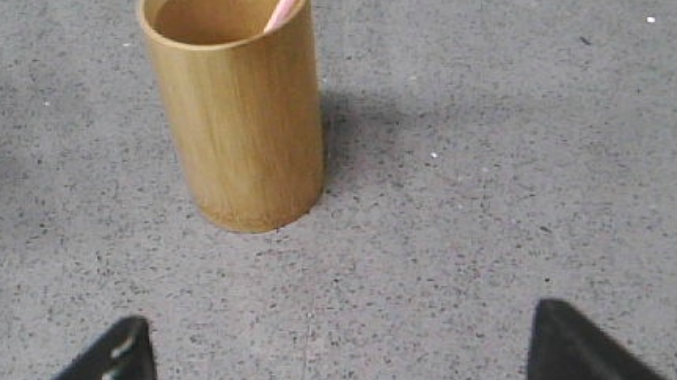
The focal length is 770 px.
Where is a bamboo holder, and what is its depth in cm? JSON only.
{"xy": [237, 85], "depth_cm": 34.7}
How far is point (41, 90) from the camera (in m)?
0.52
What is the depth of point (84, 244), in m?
0.43
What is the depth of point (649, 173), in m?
0.45
